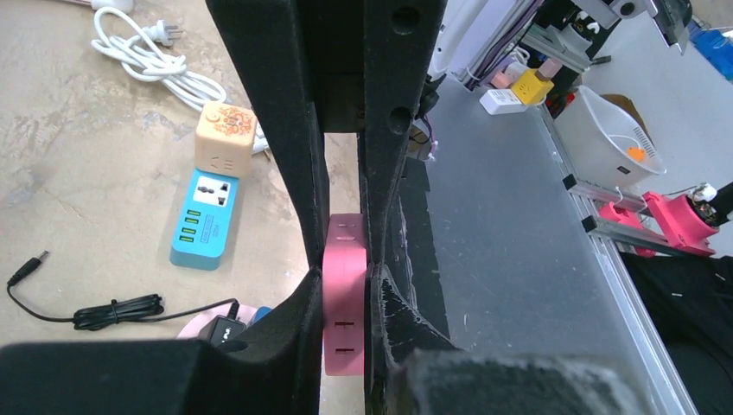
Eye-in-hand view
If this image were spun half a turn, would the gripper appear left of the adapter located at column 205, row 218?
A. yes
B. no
A
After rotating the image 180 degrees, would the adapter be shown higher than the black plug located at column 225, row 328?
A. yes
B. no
B
